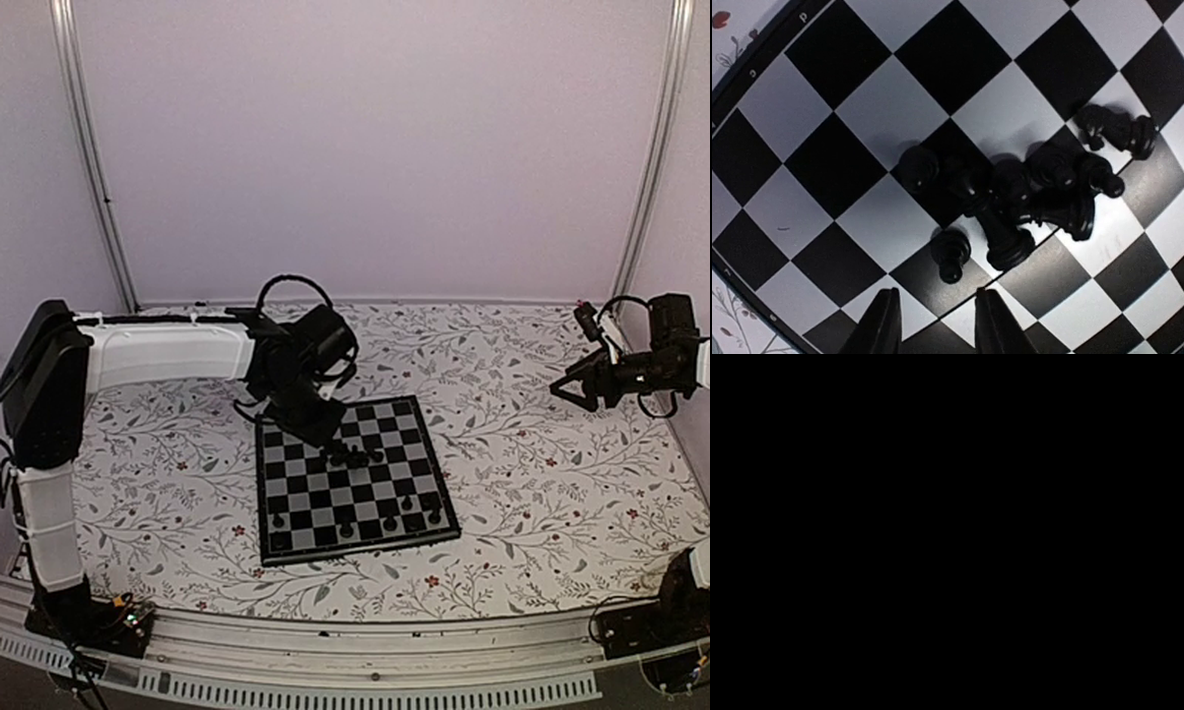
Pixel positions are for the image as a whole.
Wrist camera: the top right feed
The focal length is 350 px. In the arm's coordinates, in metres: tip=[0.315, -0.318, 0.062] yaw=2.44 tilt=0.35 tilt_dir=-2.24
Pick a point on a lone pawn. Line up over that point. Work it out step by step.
Lone pawn: pixel (951, 254)
Going straight down, the gripper lands at: (939, 264)
Error right in the picture ≈ 0.004 m
Error up in the picture ≈ 0.002 m
Picture right, in the arm's axes = (cos(yaw), sin(yaw)) = (cos(2.44), sin(2.44)) = (-0.764, 0.645)
Picture up, in the arm's axes = (-sin(yaw), cos(yaw)) = (-0.645, -0.764)
Move = error right * picture right + error up * picture up = 0.004 * (-0.764, 0.645) + 0.002 * (-0.645, -0.764) = (-0.004, 0.001) m
New position = tip + move = (0.315, -0.318) + (-0.004, 0.001) = (0.311, -0.317) m
Length of the move = sqrt((-0.004)^2 + 0.001^2) = 0.004 m
Lined up before the move (within 0.02 m)? 0.004 < 0.02, so yes
